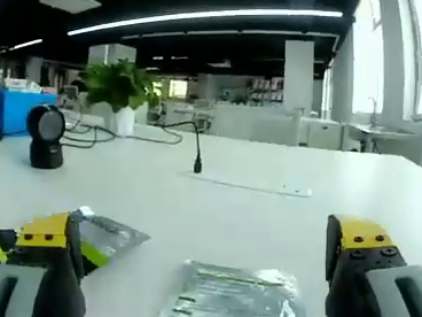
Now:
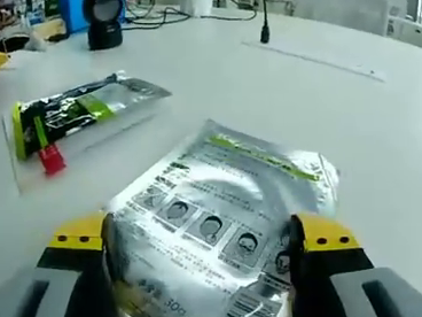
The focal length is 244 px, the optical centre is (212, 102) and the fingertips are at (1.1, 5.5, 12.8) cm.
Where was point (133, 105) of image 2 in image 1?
[120, 248]
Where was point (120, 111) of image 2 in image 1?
[112, 255]
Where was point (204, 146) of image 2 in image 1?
[196, 281]
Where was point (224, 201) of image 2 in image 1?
[234, 314]
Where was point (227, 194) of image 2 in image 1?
[233, 310]
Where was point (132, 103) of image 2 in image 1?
[119, 248]
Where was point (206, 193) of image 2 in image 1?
[218, 312]
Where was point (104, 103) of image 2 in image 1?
[95, 247]
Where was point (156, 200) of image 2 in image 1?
out of view
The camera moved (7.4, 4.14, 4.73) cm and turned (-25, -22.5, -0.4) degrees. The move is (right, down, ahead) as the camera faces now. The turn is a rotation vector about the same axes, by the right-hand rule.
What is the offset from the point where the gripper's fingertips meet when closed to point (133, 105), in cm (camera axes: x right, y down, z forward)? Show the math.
Match in image 1: (120, 248)
Lens distortion: too large to triangulate
Depth by eye ≈ 21.7 cm
Right of the camera ≈ -7.3 cm
Down from the camera ≈ 0.2 cm
From the fingertips = (right, down, depth) − fingertips = (-7.3, 0.2, 21.7) − (1.1, 5.5, 12.8) = (-8.4, -5.3, 8.9) cm
Is that point where the fingertips would close? no
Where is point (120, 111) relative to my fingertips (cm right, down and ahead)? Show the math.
Match in image 1: (112, 255)
Lens distortion: too large to triangulate
Depth by eye ≈ 20.8 cm
Right of the camera ≈ -8.2 cm
Down from the camera ≈ 0.8 cm
From the fingertips = (right, down, depth) − fingertips = (-8.2, 0.8, 20.8) − (1.1, 5.5, 12.8) = (-9.3, -4.7, 8.0) cm
Is that point where the fingertips would close? no
